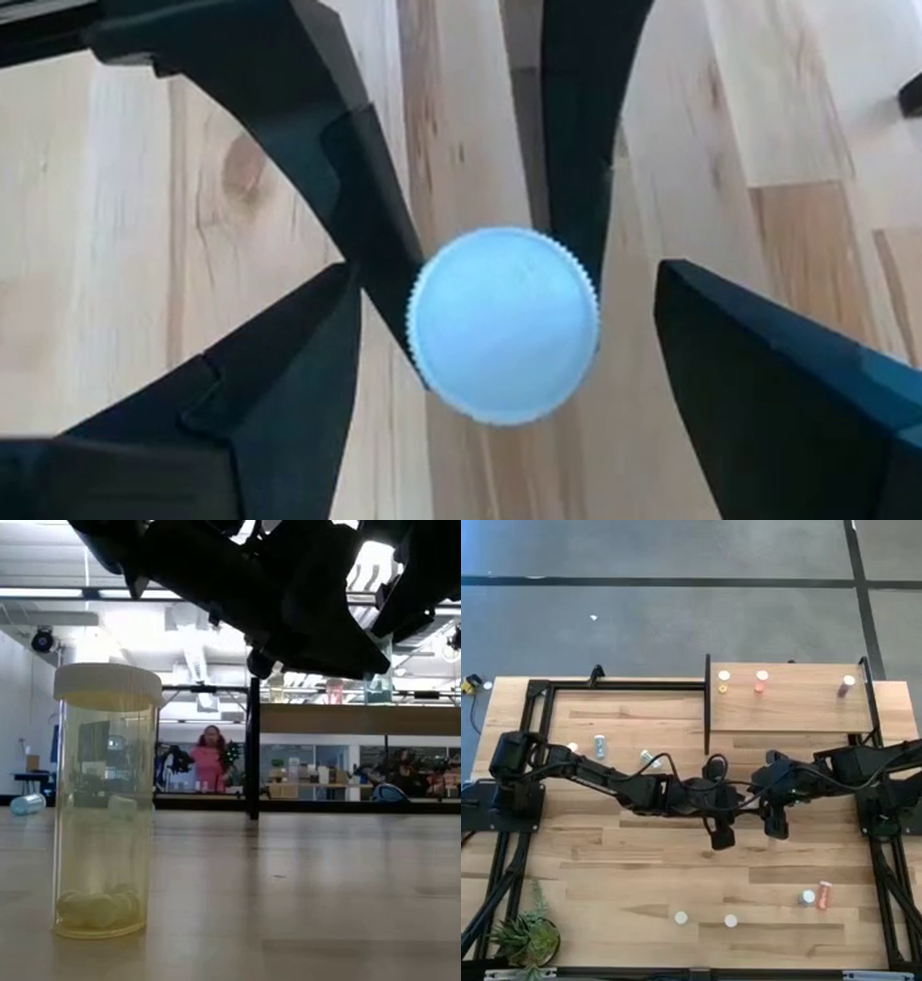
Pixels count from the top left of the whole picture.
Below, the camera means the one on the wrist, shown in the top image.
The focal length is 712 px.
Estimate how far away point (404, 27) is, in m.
0.303
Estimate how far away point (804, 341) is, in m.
0.076
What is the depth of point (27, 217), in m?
0.276
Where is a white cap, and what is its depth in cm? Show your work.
Position in the image: (503, 326)
Endpoints: (503, 228), (503, 424)
Span in pixels = 424 - 228 = 196 px
Real span ≈ 2.6 cm
Distance from the camera = focal length · real span / span in pixels = 712 · 2.6 / 196 = 9.4 cm
